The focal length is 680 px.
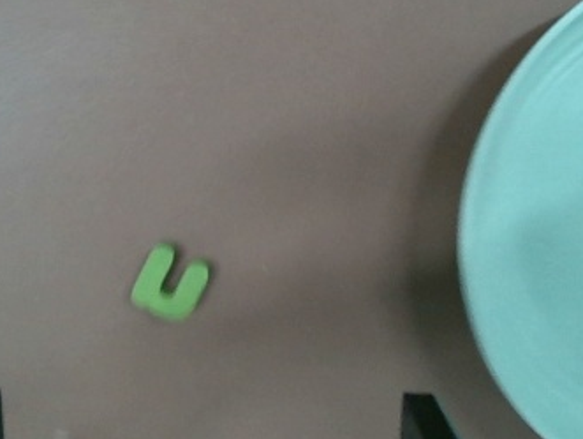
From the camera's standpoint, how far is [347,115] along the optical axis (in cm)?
25.1

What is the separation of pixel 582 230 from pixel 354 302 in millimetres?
88

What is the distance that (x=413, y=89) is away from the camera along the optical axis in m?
0.251

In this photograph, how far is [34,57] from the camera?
0.788 feet

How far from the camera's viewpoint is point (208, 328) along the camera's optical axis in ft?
0.861

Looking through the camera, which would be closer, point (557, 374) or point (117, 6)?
point (117, 6)

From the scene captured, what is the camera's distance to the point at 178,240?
0.839ft

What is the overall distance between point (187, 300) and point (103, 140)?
0.067m

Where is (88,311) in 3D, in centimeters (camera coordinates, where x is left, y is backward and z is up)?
(7.7, -25.8, -3.5)

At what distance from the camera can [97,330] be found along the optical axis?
26.0 centimetres

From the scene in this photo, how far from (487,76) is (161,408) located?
17.6 cm

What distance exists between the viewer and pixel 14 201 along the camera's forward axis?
0.817ft

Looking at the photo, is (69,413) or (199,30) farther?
(69,413)

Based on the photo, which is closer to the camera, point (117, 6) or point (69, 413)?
point (117, 6)

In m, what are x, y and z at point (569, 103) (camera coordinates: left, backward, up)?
(-0.101, -0.249, 0.042)

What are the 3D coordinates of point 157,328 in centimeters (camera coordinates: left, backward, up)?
(5.1, -26.1, -4.1)

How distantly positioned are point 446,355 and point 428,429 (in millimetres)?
140

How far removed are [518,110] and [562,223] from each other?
0.154ft

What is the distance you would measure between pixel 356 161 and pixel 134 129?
0.272 feet

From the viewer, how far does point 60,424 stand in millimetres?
265

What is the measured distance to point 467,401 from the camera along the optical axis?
10.79 inches
